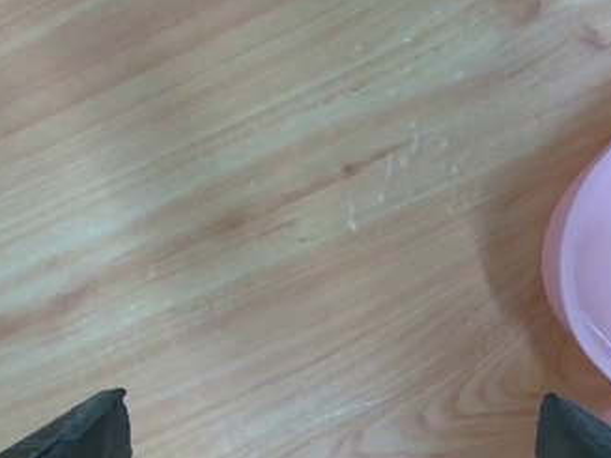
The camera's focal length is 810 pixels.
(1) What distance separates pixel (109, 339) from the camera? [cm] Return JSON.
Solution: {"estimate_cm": 24.5}
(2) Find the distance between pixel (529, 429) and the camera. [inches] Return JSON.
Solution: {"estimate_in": 9.8}
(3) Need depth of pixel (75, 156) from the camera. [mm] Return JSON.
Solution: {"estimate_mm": 236}
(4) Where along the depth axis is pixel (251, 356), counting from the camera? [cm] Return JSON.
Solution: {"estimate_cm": 24.6}
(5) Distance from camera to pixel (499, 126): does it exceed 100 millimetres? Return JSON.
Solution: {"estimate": true}
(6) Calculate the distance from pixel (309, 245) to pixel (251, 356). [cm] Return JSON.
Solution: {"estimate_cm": 3.9}
